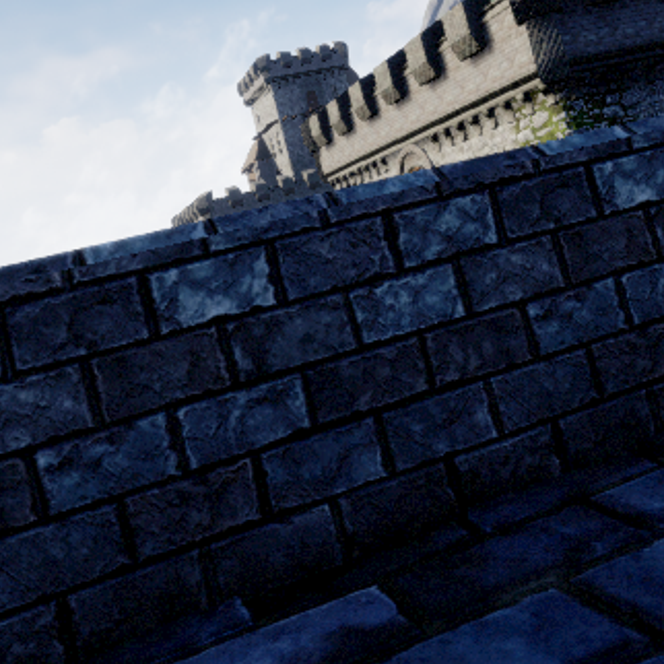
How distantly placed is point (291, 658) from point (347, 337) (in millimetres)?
808

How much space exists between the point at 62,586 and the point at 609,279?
188 centimetres

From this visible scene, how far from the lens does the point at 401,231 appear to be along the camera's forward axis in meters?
2.04

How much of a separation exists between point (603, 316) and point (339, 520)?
1.08 metres

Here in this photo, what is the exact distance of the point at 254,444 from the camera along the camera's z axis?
6.28ft

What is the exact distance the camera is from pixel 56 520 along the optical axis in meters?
1.73

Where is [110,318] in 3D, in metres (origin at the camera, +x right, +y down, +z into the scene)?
(-0.61, -0.04, 1.74)

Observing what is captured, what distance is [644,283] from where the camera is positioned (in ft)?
7.79

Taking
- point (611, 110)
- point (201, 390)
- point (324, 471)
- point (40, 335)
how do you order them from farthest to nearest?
point (611, 110), point (324, 471), point (201, 390), point (40, 335)

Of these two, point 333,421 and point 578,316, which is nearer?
point 333,421

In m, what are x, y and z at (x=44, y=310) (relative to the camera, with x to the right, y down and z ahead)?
(-0.77, -0.06, 1.68)

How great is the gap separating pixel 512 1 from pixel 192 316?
2209 centimetres

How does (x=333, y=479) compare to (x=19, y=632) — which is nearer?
(x=19, y=632)

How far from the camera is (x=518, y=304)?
2.20 meters

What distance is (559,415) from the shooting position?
2.27 meters

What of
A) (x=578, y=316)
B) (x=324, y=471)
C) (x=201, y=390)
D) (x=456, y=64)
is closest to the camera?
(x=201, y=390)

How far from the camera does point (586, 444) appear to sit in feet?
7.58

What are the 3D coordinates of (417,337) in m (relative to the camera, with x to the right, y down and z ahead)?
(0.24, 0.00, 2.08)

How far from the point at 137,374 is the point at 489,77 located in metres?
24.2

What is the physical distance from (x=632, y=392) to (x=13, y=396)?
191 centimetres

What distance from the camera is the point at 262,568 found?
1941 millimetres

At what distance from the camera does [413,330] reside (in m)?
2.07

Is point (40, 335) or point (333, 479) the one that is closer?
point (40, 335)
